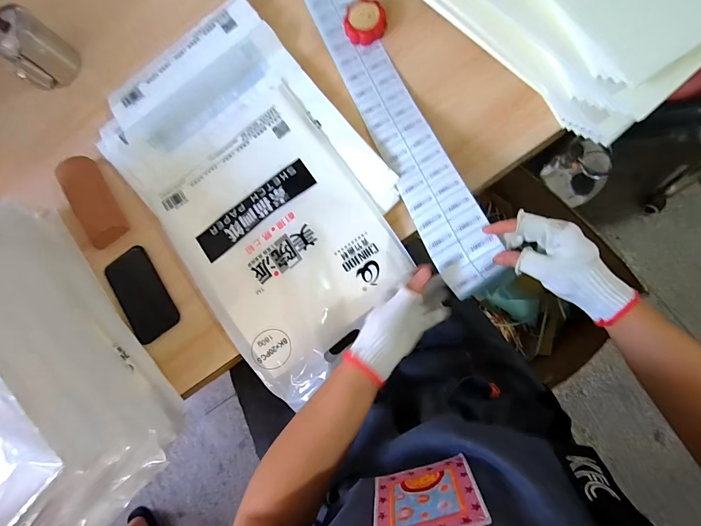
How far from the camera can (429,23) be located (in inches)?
21.54

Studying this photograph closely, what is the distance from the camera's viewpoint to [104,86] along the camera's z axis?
2.184 ft

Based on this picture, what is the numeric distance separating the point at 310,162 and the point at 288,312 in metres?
0.227

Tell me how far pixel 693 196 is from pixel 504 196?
726 millimetres

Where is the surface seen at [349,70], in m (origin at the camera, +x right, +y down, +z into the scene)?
(-0.001, -0.308, 0.560)

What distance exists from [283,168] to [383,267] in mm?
216

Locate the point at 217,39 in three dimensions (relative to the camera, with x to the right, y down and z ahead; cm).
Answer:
(-21.9, -36.9, 58.5)

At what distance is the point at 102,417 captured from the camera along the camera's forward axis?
405 millimetres

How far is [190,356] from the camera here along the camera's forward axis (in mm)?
529

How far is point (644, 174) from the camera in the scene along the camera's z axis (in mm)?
1161

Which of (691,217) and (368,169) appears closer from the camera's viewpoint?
(368,169)

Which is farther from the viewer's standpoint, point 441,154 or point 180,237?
point 180,237

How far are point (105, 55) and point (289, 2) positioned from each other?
36.3cm

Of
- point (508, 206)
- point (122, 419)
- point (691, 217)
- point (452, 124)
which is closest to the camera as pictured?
point (122, 419)

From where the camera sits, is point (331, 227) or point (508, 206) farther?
point (508, 206)

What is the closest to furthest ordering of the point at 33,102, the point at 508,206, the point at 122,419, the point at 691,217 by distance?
1. the point at 122,419
2. the point at 33,102
3. the point at 508,206
4. the point at 691,217

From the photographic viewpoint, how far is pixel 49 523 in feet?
1.360

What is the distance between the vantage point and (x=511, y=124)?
0.496 meters

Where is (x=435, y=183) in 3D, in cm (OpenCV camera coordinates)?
(11.6, -10.7, 46.7)

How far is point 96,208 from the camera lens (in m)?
0.587

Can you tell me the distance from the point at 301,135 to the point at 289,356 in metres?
0.335

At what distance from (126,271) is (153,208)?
11.0 centimetres

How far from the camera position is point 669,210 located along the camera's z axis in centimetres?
115.0
